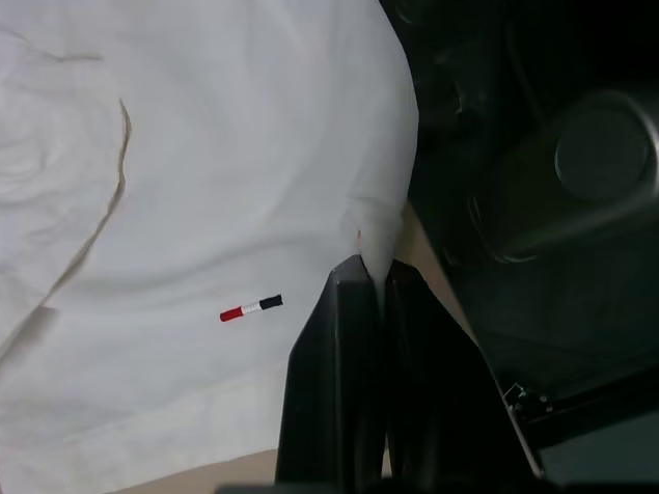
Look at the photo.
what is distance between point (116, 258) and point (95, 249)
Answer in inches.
0.6 in
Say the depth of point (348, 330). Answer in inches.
2.7 in
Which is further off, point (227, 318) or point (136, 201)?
point (136, 201)
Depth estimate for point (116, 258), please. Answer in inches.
7.6 in
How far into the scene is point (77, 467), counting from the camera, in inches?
7.3 in
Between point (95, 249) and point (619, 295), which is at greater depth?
point (619, 295)
